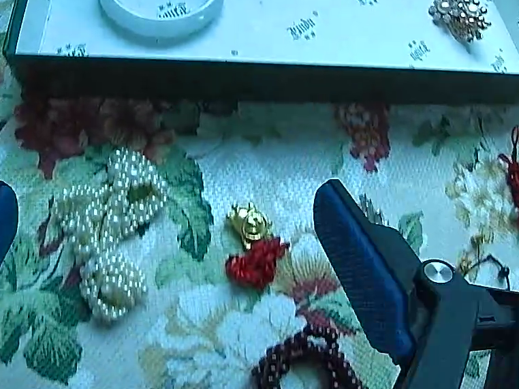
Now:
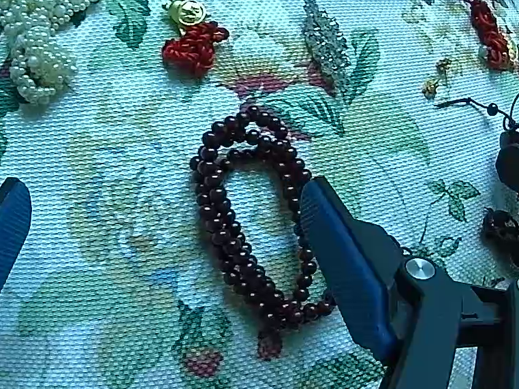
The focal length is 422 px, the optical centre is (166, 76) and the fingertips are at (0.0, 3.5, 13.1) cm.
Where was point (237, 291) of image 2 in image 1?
out of view
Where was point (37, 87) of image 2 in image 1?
[110, 309]
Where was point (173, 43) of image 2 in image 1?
[237, 259]
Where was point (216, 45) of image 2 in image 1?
[278, 260]
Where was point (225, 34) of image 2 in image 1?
[286, 248]
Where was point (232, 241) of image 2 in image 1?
out of view
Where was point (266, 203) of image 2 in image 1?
out of view
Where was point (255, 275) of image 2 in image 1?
out of view
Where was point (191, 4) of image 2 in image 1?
[254, 215]
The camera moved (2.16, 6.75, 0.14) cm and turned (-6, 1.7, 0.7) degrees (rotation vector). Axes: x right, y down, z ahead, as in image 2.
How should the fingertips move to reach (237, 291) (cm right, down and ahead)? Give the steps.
In image 1: out of view, so can't triangulate
Depth by eye: about 11.8 cm
Right of the camera: about 2.2 cm
Down from the camera: about 6.7 cm
Offset = (right, down, depth) - fingertips = (2.2, 6.7, 11.8) - (0.0, 3.5, 13.1) = (2.2, 3.2, -1.3) cm
Would closing now pinch that exact spot? no
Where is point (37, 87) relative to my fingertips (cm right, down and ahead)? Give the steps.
In image 1: (110, 309)
Lens distortion: too large to triangulate
Depth by eye: about 14.3 cm
Right of the camera = (x - centre x) * depth / focal length = (37 - 166) * 14.3 / 422 = -4.4 cm
Down from the camera = (y - centre y) * depth / focal length = (87 - 76) * 14.3 / 422 = 0.4 cm
Offset = (right, down, depth) - fingertips = (-4.4, 0.4, 14.3) - (0.0, 3.5, 13.1) = (-4.4, -3.1, 1.2) cm
Would closing now pinch that exact spot? no
